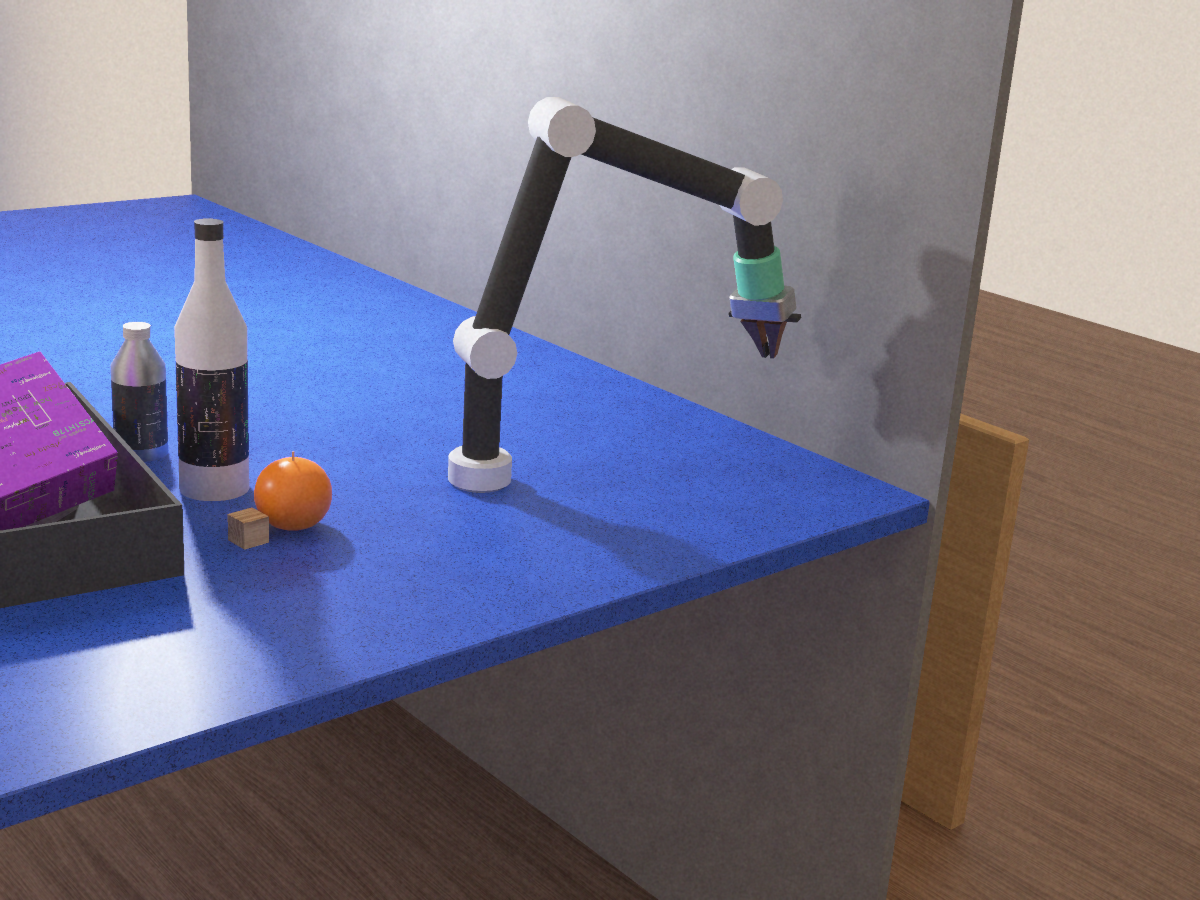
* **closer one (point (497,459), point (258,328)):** point (497,459)
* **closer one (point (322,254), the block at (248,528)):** the block at (248,528)
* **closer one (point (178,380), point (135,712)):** point (135,712)
